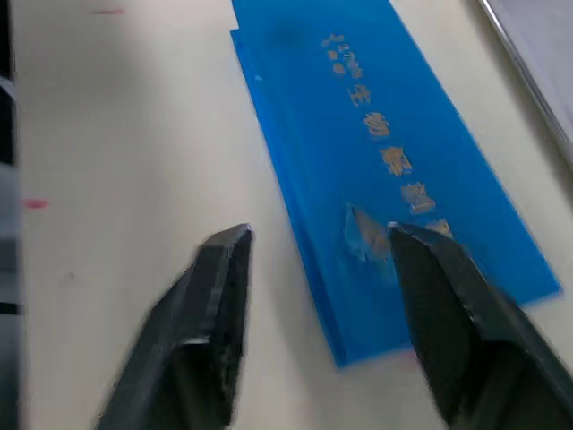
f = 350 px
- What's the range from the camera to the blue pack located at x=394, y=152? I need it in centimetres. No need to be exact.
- 14 cm
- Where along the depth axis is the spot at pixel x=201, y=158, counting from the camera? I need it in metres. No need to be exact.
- 0.15 m
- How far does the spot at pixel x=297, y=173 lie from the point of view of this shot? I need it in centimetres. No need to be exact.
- 14 cm
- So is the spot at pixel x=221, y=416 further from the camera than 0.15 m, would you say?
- no
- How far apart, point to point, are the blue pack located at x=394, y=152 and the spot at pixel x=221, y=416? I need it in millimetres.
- 112 mm
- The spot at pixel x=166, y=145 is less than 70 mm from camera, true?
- no
